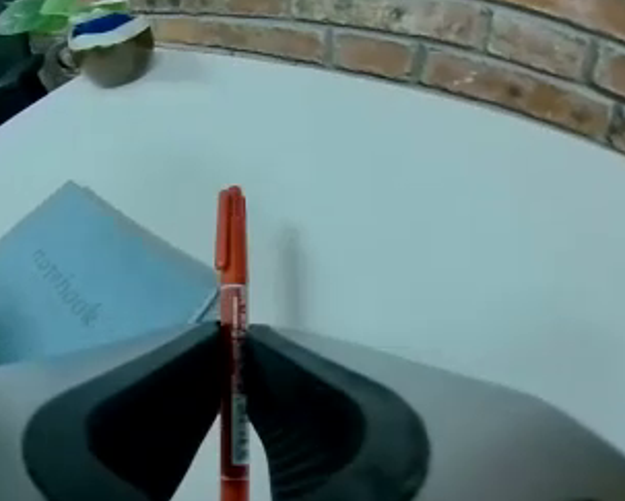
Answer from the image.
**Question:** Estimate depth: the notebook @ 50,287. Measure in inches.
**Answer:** approximately 5.4 in

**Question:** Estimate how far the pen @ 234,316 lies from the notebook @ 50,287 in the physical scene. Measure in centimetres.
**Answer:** approximately 11.2 cm

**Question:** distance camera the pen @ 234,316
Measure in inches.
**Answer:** approximately 4.8 in

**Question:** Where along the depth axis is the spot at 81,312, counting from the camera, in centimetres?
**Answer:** approximately 13.2 cm

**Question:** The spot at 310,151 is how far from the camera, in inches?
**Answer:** approximately 8.5 in

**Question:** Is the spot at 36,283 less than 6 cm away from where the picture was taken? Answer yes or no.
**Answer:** no

